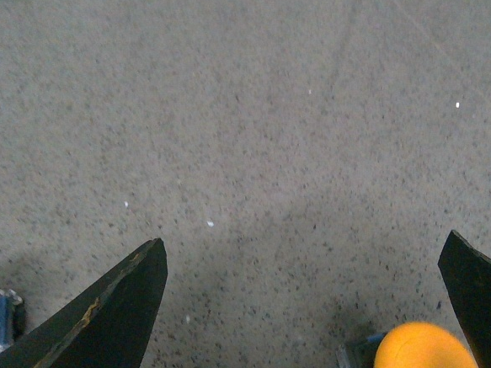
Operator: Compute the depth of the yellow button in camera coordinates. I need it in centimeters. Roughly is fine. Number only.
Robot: 12
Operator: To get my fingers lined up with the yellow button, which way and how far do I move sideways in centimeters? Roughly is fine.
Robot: 5 right
